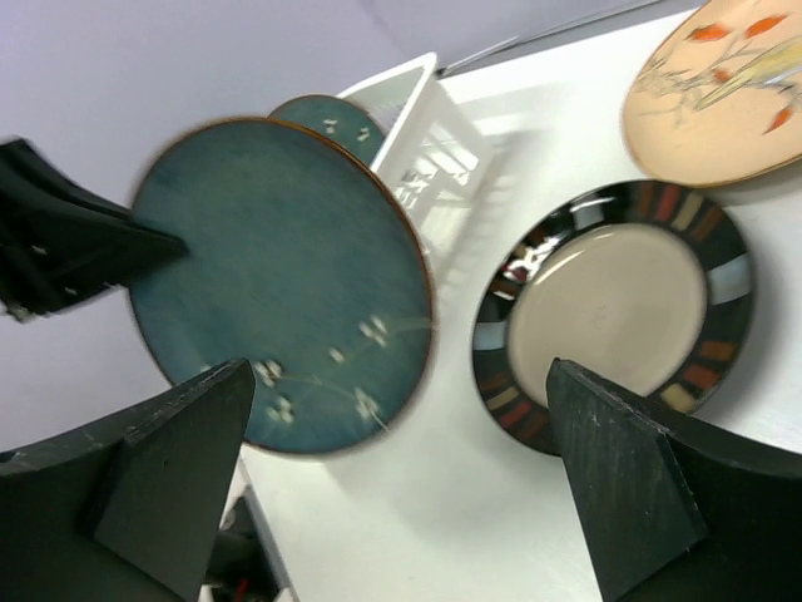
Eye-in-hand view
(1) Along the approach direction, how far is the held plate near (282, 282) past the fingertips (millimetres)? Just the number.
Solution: 119
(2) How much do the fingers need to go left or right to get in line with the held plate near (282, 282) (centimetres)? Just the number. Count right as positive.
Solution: -7
